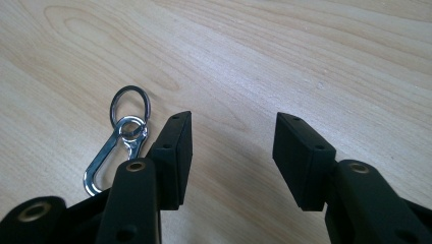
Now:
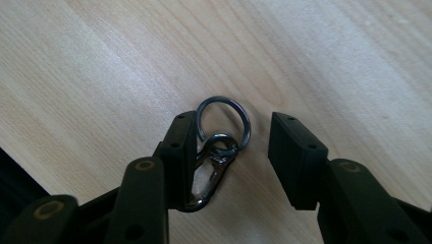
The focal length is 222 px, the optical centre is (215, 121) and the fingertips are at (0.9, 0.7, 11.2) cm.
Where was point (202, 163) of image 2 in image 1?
[115, 145]
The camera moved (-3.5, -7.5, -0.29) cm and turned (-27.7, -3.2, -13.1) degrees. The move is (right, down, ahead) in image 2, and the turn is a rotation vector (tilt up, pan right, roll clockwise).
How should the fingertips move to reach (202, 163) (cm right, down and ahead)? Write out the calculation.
Match in image 1: (115, 145)
Lens distortion: small
With the camera's turn undone = (115, 145) rotated by (27.7, 3.2, 13.1) degrees = (131, 10)
Parallax in y = 10 - 163 = -153 px
Pixels from centre = 10 - 121 = -111 px
Depth = (focal length * move down - pixels from centre * move ahead) / parallax = (222 * (-7.5) - (-111) * (-0.29)) / (-153) = (-1665 - 32.19) / (-153) = -1697.19 / (-153) = 11.1 cm
Right of the camera = (x - centre x) * depth / focal length = (202 - 215) * 11.1 / 222 = -0.6 cm
Down from the camera = (y - centre y) * depth / focal length = (163 - 121) * 11.1 / 222 = 2.1 cm
Offset = (right, down, depth) - fingertips = (-0.6, 2.1, 11.1) - (0.9, 0.7, 11.2) = (-1.5, 1.4, -0.1) cm
Between the fingers? maybe
